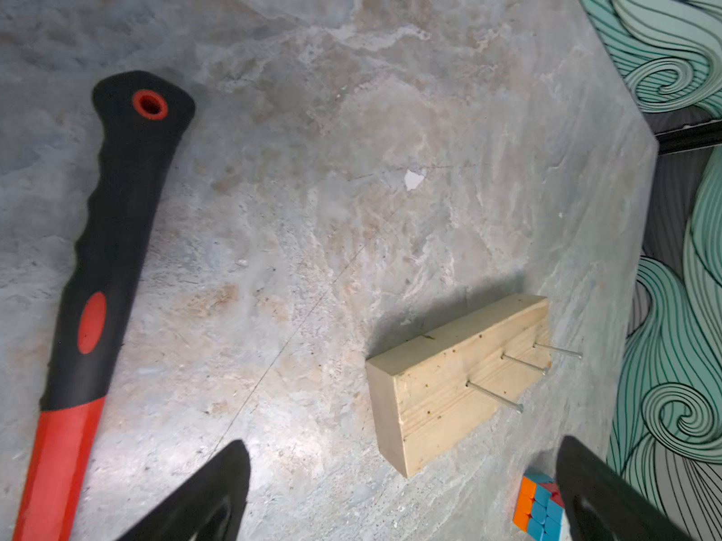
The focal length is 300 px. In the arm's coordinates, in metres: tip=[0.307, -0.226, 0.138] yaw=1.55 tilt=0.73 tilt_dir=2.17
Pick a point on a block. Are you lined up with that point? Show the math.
Block: at (427, 410)
Going straight down, the gripper lands at: (285, 346)
Offset right in the image ≈ 0.091 m
Offset up in the image ≈ -0.053 m
Image right, in the arm's axes = (cos(yaw), sin(yaw)) = (cos(1.55), sin(1.55)) = (0.021, 1.000)
Image up, in the arm's axes = (-sin(yaw), cos(yaw)) = (-1.000, 0.021)
Move = offset right · image right + offset up · image up = 0.091 · (0.021, 1.000) + (-0.053) · (-1.000, 0.021) = (0.055, 0.090) m
Goal = tip + move = (0.307, -0.226) + (0.055, 0.090) = (0.362, -0.136) m
Distance to move = √(0.055² + 0.090²) = 0.105 m
Lined up (within 0.02 m)? 0.105 ≥ 0.02, so no
